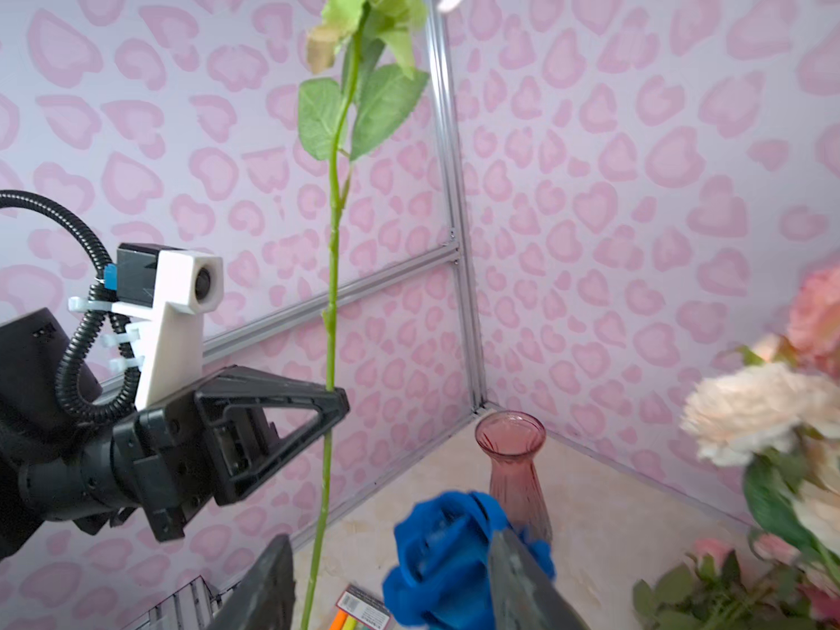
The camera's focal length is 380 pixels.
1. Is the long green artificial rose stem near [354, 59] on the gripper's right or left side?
Left
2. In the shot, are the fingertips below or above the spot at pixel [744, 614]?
Above
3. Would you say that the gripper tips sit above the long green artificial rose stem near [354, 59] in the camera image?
No
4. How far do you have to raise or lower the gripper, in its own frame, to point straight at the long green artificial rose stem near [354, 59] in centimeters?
11.4 centimeters up
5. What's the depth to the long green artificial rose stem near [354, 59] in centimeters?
About 15.7 centimeters
